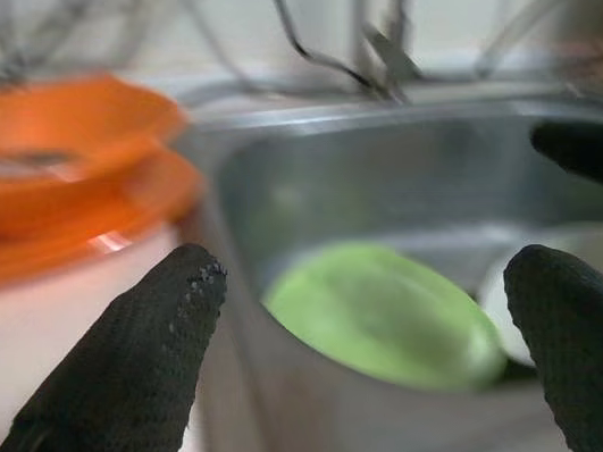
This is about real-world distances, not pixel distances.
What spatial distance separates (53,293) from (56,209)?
48 mm

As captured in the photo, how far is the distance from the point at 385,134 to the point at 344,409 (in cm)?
38.3

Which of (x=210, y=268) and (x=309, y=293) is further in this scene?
(x=309, y=293)

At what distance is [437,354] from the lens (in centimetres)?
42.6

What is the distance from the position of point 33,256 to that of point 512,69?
62.5 centimetres

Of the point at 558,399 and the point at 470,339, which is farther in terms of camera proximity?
the point at 470,339

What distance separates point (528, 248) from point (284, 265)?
415mm

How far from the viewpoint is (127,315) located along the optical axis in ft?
0.242

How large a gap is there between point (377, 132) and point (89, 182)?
32.7cm

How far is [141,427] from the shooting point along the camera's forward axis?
65mm

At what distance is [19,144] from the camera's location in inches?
13.47

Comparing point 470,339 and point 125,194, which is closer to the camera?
point 125,194

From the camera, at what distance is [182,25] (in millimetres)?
494

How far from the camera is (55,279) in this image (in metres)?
0.249

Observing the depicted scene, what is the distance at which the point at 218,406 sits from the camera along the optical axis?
174mm

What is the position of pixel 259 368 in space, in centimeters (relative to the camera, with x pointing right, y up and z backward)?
(-1.7, -6.0, -19.2)

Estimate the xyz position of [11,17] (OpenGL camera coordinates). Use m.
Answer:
(-0.263, 0.190, -0.435)

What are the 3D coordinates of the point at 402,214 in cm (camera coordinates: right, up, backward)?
(12.6, 1.4, -56.2)

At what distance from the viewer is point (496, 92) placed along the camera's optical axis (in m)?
0.572

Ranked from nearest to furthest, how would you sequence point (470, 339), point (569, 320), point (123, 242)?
point (569, 320) < point (123, 242) < point (470, 339)

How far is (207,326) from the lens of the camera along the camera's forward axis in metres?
0.090

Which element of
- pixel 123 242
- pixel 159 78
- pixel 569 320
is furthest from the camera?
pixel 159 78

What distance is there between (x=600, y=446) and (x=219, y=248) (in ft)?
0.761
